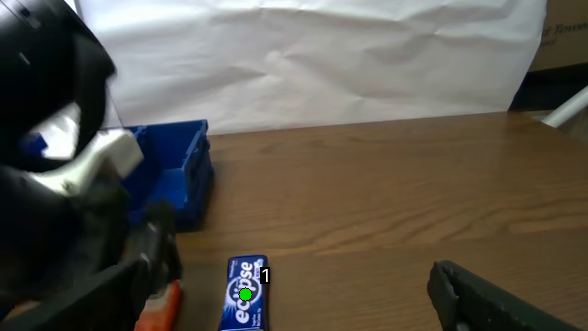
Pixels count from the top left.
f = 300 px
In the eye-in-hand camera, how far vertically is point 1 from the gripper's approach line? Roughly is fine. 14 centimeters down
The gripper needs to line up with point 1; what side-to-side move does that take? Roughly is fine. 4 centimeters left
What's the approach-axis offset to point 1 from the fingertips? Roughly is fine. approximately 10 centimeters
